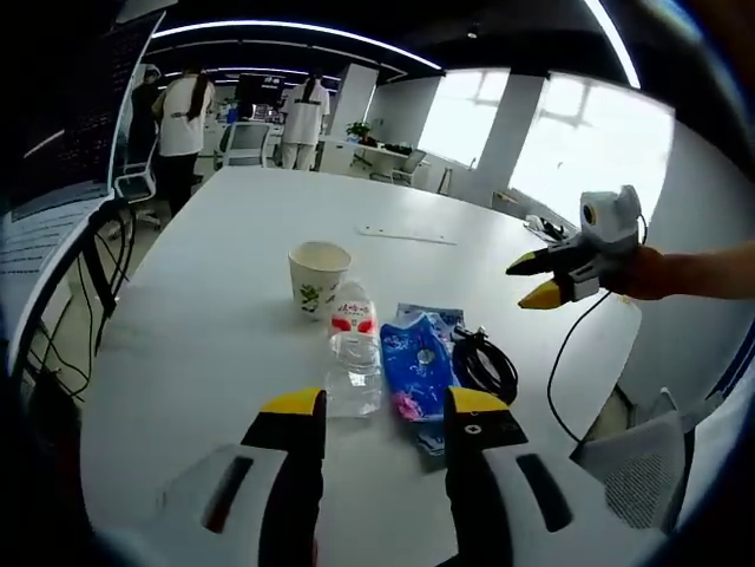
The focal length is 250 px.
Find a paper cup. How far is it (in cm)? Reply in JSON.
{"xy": [313, 284], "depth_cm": 26.7}
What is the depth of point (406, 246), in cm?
56.9
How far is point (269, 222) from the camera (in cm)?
48.5
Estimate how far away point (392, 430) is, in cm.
21.1
